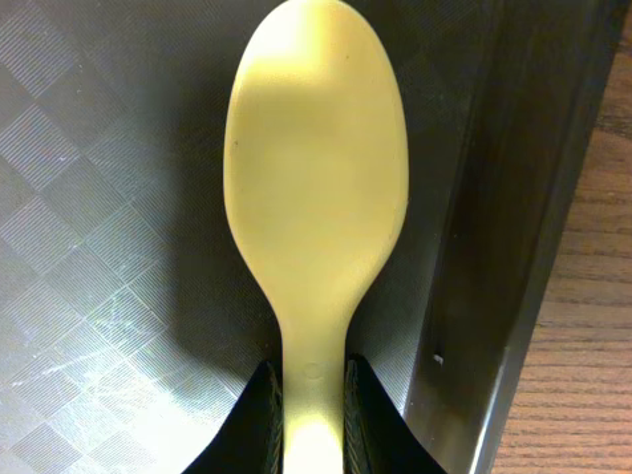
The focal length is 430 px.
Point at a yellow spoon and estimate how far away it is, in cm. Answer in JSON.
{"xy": [316, 134], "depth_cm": 7.6}
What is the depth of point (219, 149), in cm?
8.4
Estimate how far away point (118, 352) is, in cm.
9.4
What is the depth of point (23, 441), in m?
0.099
